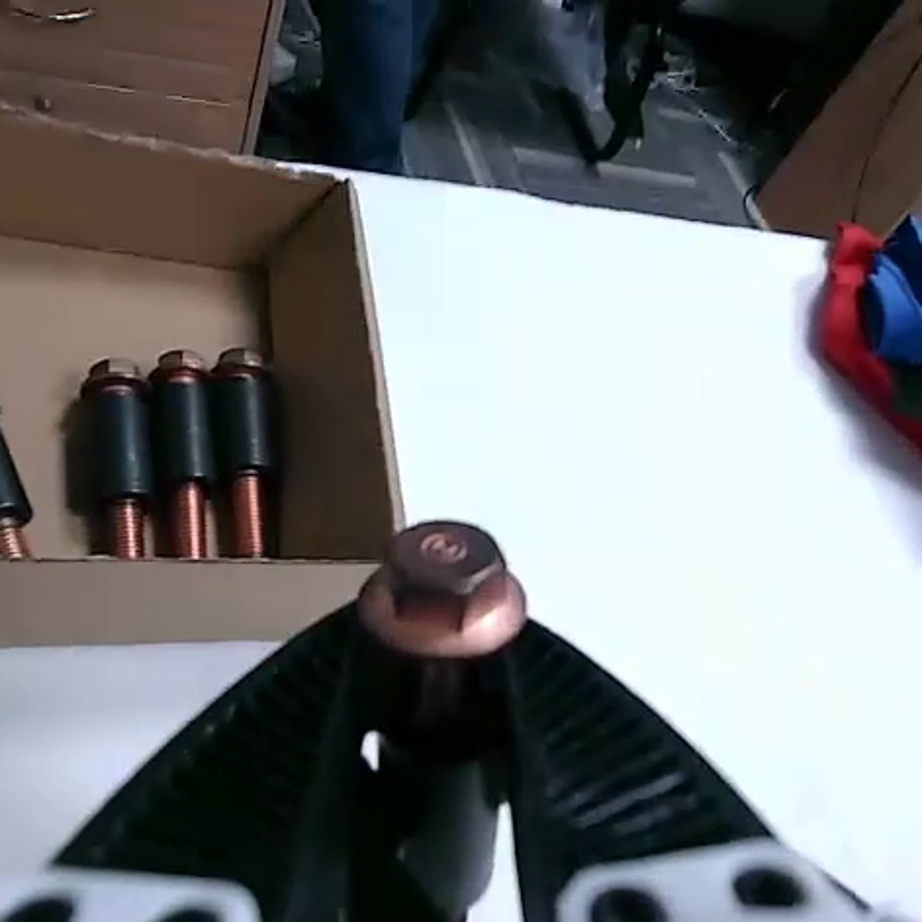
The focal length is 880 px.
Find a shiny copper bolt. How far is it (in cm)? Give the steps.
Location: (177, 402)
Edge pixels: (157, 457), (210, 453)
Size in the image = sqrt((210 - 157)^2 + (457 - 453)^2) = 53 px
Actual size: about 1.7 cm
Depth = focal length * actual size / size in the image = 880 * 1.7 / 53 = 28.2 cm
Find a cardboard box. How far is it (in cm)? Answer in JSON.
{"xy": [30, 245], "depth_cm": 32.2}
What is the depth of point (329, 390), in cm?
30.4
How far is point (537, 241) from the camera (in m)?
0.43
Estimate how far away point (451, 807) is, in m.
0.12
